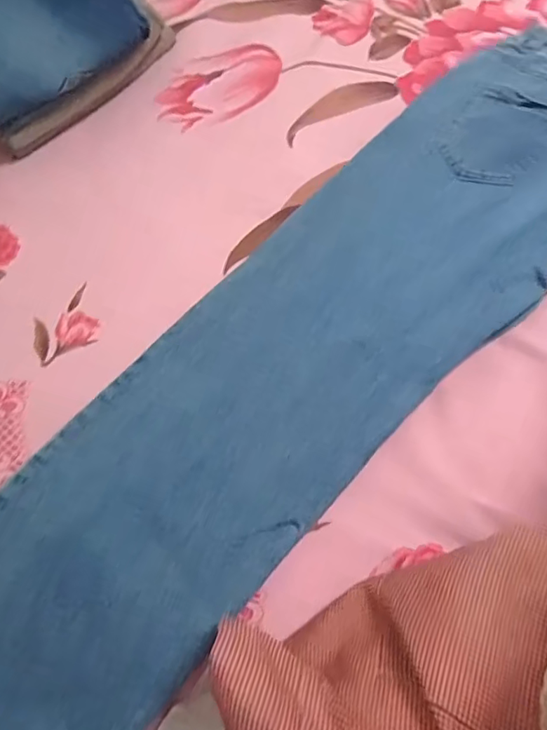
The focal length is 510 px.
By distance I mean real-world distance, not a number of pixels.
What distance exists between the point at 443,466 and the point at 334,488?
10.4cm

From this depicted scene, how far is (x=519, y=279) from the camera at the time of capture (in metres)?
0.498

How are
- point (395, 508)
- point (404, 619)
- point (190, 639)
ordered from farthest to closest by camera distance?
point (395, 508) > point (190, 639) > point (404, 619)

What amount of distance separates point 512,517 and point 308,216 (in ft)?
1.137

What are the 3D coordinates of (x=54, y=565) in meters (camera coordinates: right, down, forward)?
(-0.179, 0.161, 0.455)

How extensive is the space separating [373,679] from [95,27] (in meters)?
0.702

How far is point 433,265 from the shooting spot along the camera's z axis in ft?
1.711

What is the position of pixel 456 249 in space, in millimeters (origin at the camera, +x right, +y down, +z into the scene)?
(195, -125, 522)

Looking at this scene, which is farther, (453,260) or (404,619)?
(453,260)

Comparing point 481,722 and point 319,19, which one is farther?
point 319,19

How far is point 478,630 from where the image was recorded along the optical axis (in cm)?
34.4

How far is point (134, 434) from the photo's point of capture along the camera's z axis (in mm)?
479

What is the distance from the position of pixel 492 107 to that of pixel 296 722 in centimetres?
60.9

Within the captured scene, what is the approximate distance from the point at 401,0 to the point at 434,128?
271 millimetres

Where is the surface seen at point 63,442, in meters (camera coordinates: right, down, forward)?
(-0.188, 0.065, 0.482)

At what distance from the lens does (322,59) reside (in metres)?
0.640

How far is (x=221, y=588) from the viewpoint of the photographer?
434 mm

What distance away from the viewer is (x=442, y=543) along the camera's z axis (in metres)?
0.461

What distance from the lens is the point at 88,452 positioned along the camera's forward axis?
0.477m

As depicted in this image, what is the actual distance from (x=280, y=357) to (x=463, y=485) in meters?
0.201

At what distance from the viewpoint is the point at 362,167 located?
1.794 feet

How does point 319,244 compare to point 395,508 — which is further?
point 319,244

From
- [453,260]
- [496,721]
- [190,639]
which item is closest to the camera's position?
[496,721]
